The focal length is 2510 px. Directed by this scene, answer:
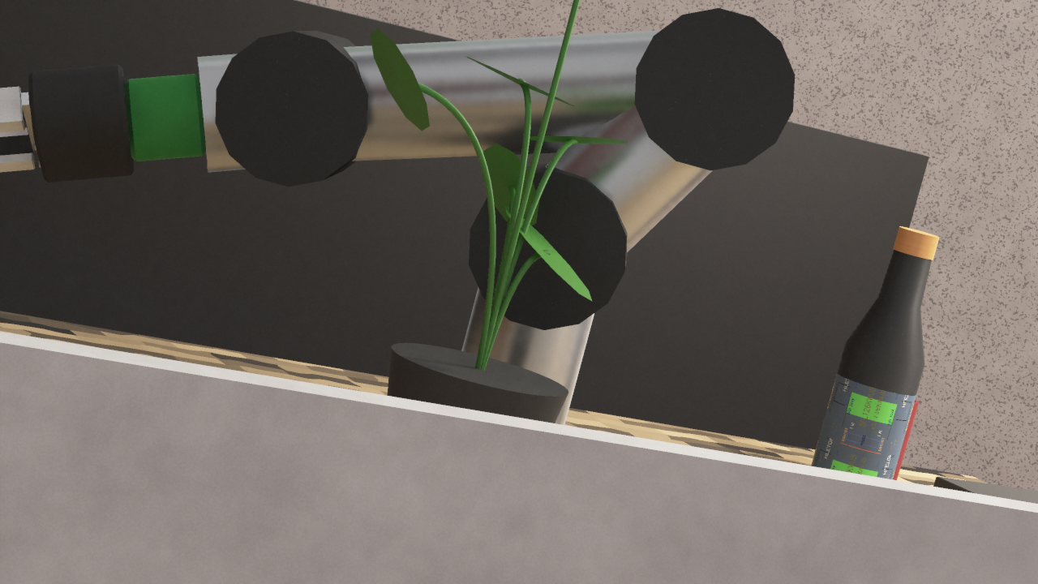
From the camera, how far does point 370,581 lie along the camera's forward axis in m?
0.950

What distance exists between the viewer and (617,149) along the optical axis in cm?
165.6

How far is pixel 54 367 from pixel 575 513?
22.2 cm

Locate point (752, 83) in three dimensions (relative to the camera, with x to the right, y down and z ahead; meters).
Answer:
(0.151, -0.135, 1.627)

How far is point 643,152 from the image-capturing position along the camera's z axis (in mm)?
1653

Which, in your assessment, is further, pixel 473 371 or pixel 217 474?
pixel 473 371

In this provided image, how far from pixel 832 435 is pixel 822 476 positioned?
80.6 centimetres

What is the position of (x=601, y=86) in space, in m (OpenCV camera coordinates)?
(0.055, -0.136, 1.663)

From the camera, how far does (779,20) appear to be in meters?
5.484

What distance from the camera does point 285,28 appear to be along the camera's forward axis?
2.147 meters

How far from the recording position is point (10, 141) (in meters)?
1.758

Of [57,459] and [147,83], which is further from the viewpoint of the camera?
[147,83]

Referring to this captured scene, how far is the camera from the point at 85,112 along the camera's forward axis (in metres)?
1.682

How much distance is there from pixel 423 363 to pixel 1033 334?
417.5 cm

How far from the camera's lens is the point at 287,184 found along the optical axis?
5.598 ft

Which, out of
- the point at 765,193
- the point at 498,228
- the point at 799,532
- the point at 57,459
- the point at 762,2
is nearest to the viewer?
the point at 57,459

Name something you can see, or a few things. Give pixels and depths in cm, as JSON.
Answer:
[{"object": "bottle", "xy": [880, 369], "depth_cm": 181.7}]

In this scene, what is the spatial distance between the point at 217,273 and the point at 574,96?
0.594 metres
